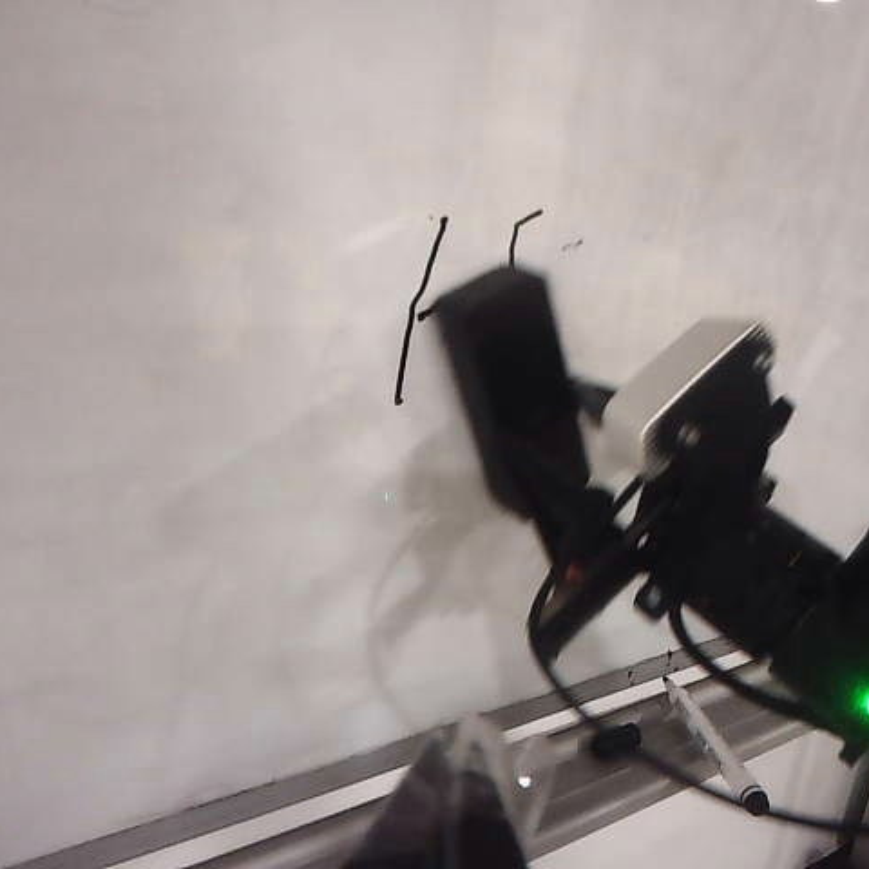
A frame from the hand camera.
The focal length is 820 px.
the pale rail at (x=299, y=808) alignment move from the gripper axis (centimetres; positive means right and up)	-11.4, -30.6
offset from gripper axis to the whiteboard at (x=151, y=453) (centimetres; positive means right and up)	-14.3, -8.6
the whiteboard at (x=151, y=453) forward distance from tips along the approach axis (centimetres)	21.9
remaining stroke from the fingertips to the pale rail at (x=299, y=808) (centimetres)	22.2
